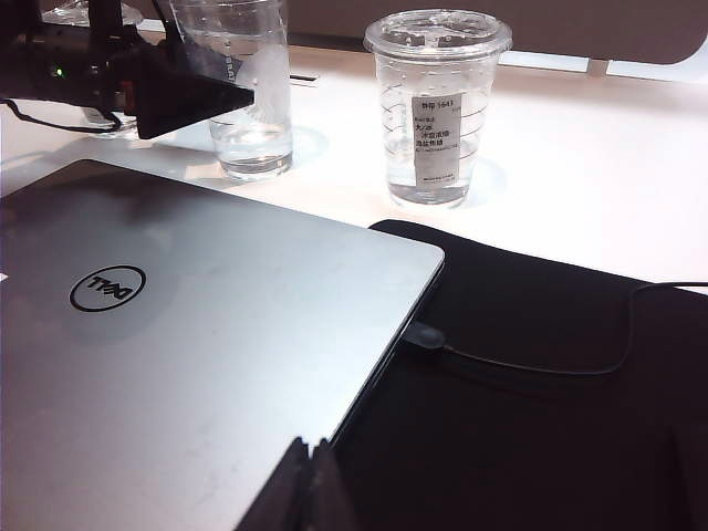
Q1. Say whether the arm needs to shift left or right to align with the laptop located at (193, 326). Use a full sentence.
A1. From the hand's current position, the laptop located at (193, 326) is to the left.

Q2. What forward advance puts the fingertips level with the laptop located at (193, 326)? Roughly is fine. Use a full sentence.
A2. Depth-wise, along the approach, the laptop located at (193, 326) lies in front of the fingers by 0.14 meters.

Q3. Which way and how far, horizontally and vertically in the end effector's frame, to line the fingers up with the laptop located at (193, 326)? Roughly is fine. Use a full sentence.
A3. Aligning the claw with the laptop located at (193, 326) in the tool frame takes 0.08 meters left and 0.08 meters down.

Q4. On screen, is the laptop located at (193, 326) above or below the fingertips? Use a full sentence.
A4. In the image, the laptop located at (193, 326) is above the fingertips.

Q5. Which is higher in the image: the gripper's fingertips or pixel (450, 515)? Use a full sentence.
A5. In the image, the gripper's fingertips appear higher than pixel (450, 515).

